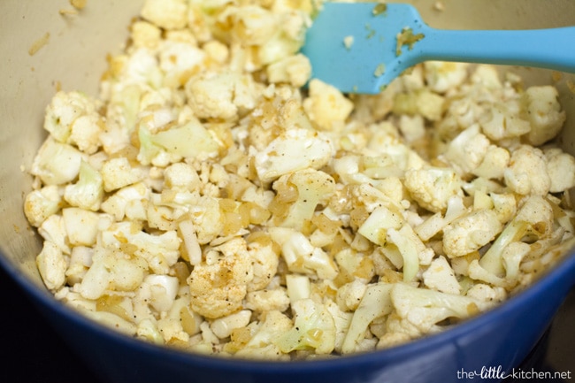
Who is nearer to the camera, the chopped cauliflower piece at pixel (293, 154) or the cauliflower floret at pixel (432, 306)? The cauliflower floret
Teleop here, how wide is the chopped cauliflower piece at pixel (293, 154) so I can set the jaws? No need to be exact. Approximately 2 cm
